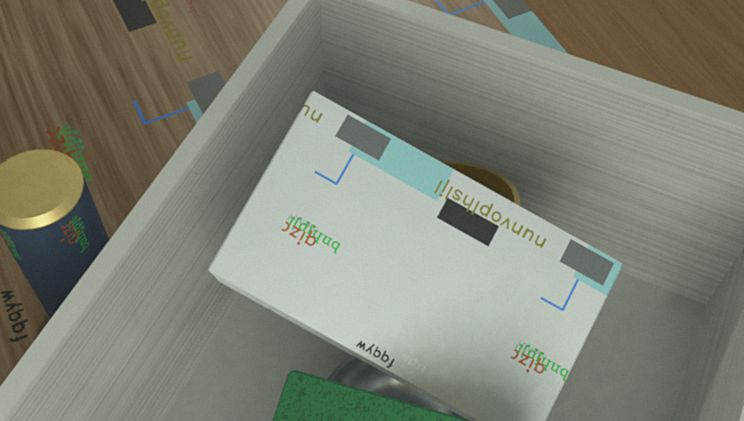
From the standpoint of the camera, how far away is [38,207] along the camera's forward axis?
488 mm

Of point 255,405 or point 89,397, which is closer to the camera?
point 89,397

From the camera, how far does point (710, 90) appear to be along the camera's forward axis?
178.7 cm

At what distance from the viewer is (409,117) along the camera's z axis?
59.3cm

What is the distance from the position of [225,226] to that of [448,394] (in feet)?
0.616

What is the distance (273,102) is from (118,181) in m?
0.184

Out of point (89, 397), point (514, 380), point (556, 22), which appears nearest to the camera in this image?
point (514, 380)

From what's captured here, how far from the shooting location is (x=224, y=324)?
0.596 metres

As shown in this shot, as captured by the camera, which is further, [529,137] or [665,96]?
[529,137]

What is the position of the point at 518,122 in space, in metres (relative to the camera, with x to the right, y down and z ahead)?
(0.088, -0.053, 0.551)

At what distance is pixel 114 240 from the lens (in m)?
0.434

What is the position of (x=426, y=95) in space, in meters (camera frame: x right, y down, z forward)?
(0.034, -0.071, 0.569)

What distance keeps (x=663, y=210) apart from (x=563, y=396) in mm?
130

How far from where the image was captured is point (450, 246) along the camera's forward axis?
42.0 centimetres

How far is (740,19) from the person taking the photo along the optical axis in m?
1.898

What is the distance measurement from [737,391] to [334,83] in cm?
31.1

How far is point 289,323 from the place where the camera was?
1.961ft
